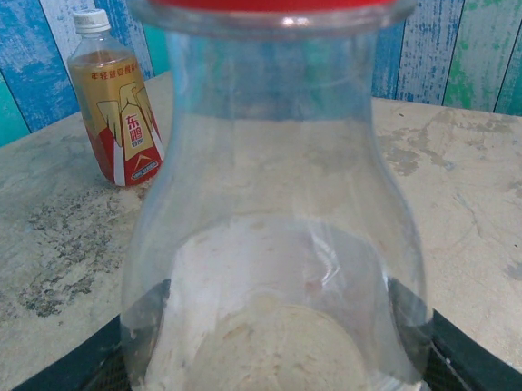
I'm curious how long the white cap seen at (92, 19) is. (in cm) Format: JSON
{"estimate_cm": 2.9}
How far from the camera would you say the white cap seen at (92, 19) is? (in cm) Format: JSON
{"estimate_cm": 32.9}
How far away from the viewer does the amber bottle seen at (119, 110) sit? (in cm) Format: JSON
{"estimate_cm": 36.1}
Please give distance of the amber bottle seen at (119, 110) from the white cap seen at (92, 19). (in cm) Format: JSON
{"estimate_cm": 8.7}
